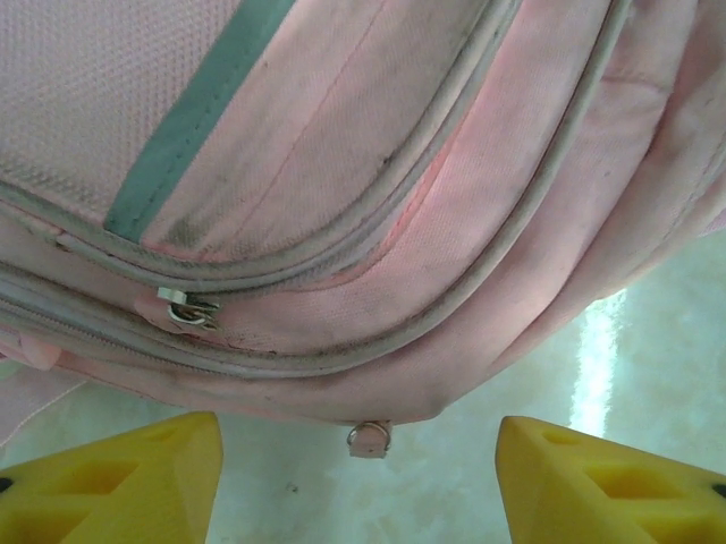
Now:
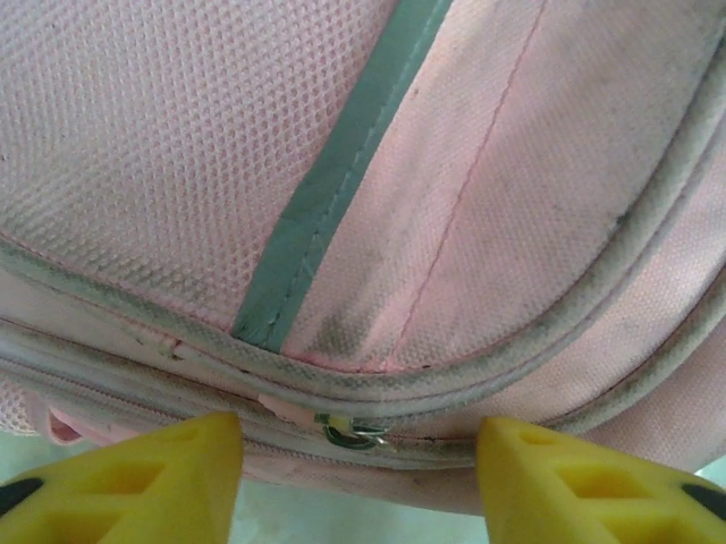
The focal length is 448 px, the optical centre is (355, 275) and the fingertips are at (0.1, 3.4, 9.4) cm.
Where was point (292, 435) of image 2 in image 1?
[163, 344]
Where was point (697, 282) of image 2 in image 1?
[477, 237]
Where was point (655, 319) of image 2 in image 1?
[447, 263]
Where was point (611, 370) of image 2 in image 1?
[414, 301]
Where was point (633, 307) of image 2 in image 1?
[432, 253]
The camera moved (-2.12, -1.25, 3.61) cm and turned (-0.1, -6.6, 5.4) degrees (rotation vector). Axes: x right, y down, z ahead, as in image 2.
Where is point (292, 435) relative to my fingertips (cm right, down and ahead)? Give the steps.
In image 1: (163, 344)
Lens distortion: small
Corrected for the turn = (163, 344) rotated by (0.1, 6.6, -5.4) degrees = (228, 355)
Shift in y = 355 − 435 = -80 px
Pixels from centre = 355 − 275 = 80 px
Depth = (focal length × move down − pixels from centre × move ahead) ÷ shift = (448 × (-1.25) − 80 × 3.61) ÷ (-80) = (-560 − 288.8) ÷ (-80) = -848.8 ÷ (-80) = 10.6 cm
Right of the camera = (x − centre x) × depth ÷ focal length = (292 − 355) × 10.6 ÷ 448 = -1.5 cm
Down from the camera = (y − centre y) × depth ÷ focal length = (435 − 275) × 10.6 ÷ 448 = 3.8 cm
Offset = (right, down, depth) − fingertips = (-1.5, 3.8, 10.6) − (0.1, 3.4, 9.4) = (-1.6, 0.4, 1.2) cm
Between the fingers? maybe
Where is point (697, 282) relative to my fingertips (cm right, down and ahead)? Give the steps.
In image 1: (477, 237)
Lens distortion: small
Corrected for the turn = (477, 237) rotated by (0.1, 6.6, -5.4) degrees = (530, 220)
Shift in x = 530 − 697 = -167 px
Pixels from centre = 530 − 355 = 175 px
Depth = (focal length × move right − pixels from centre × move ahead) ÷ shift = (448 × (-2.12) − 175 × 3.61) ÷ (-167) = (-949.76 − 631.75) ÷ (-167) = -1581.51 ÷ (-167) = 9.5 cm
Right of the camera = (x − centre x) × depth ÷ focal length = (697 − 355) × 9.5 ÷ 448 = 7.3 cm
Down from the camera = (y − centre y) × depth ÷ focal length = (282 − 275) × 9.5 ÷ 448 = 0.1 cm
Offset = (right, down, depth) − fingertips = (7.3, 0.1, 9.5) − (0.1, 3.4, 9.4) = (7.2, -3.3, 0.1) cm
Between the fingers? no
